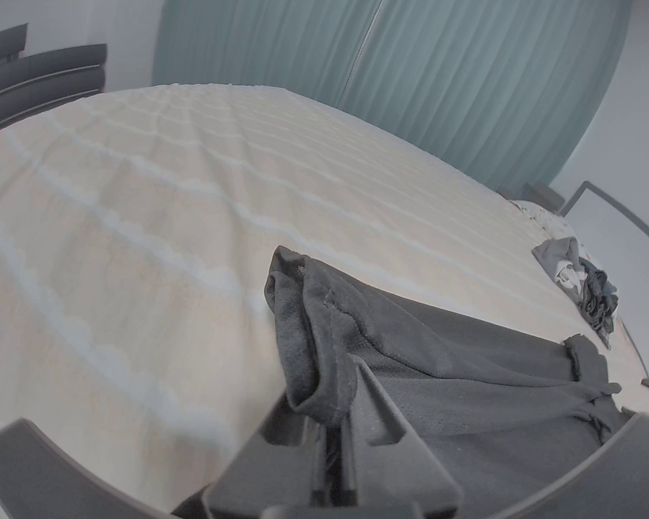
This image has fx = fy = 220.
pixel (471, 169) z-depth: 51.0 in
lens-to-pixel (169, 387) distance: 3.4 in
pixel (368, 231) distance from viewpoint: 9.7 in
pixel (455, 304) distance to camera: 8.3 in
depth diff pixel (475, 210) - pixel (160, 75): -30.4 in
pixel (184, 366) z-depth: 3.8 in
